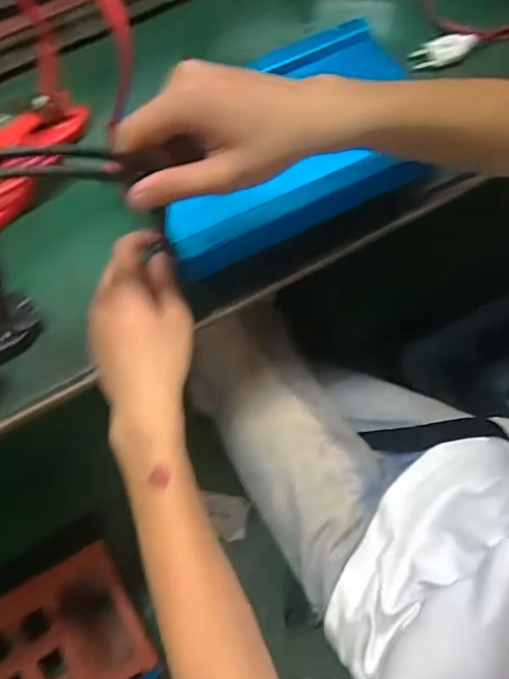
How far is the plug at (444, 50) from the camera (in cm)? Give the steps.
Endpoints: (411, 63), (479, 37)
True size ~ 8.0 cm
Size in the image = sqrt((479 - 411)**2 + (63 - 37)**2) = 73 px
Focal length ~ 540 px
Depth = focal length * true size / size in the image = 540 * 8.0 / 73 = 59.2 cm
